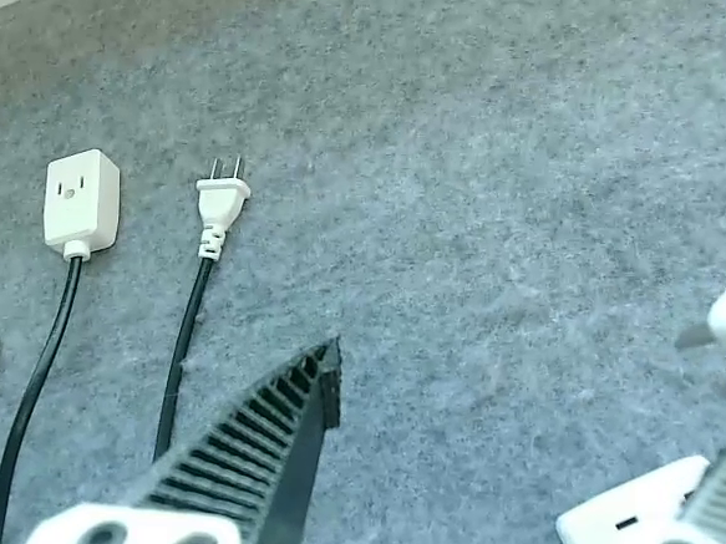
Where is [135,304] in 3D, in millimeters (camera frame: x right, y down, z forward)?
(-103, 15, 256)

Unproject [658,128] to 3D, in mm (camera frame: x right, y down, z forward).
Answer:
(126, -61, 241)

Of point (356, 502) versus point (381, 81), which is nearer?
point (356, 502)

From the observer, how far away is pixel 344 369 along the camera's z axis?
0.727ft

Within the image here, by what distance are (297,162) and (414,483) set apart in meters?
0.157

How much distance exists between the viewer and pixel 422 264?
0.771 ft

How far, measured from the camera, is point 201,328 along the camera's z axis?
24.3 cm

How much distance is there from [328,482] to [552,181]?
0.152 meters

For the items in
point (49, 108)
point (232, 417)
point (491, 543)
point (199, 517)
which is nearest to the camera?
point (199, 517)

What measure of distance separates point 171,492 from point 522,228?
0.184 metres

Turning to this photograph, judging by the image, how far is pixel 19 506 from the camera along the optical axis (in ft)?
0.736

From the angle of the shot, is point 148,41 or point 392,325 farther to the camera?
point 148,41

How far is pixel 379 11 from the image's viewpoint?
31.1 cm

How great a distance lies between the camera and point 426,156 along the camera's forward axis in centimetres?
26.0

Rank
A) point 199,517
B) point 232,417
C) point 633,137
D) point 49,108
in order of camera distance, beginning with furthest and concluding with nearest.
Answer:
1. point 49,108
2. point 633,137
3. point 232,417
4. point 199,517

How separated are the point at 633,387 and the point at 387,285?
0.098m

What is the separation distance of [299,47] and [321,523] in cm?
24.1

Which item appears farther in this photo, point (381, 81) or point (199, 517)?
point (381, 81)

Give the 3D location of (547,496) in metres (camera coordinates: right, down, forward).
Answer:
(0.061, 0.074, 0.188)

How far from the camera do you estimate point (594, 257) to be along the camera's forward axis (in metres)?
0.220

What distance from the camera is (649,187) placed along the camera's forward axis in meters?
0.229

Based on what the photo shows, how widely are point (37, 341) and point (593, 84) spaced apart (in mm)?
280

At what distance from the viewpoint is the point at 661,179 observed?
0.230 metres
